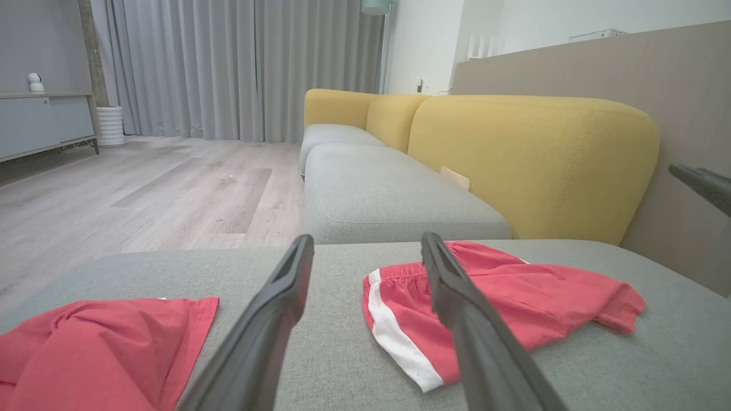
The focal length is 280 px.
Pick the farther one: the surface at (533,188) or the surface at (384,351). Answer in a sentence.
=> Of the pair the surface at (533,188) and the surface at (384,351), the one farther out is the surface at (533,188).
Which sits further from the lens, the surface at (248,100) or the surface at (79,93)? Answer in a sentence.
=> Of the pair the surface at (79,93) and the surface at (248,100), the one farther out is the surface at (248,100).
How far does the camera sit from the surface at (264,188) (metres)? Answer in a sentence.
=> Measured from the camera, the surface at (264,188) is 1.86 metres away.
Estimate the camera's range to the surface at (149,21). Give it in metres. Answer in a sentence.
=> From the lens, the surface at (149,21) is about 2.84 metres away.
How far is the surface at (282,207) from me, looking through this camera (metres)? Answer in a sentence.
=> The range from the camera to the surface at (282,207) is 1.57 metres.
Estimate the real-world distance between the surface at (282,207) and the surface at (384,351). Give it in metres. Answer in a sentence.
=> Going straight from the surface at (282,207) to the surface at (384,351) covers 1.40 metres.
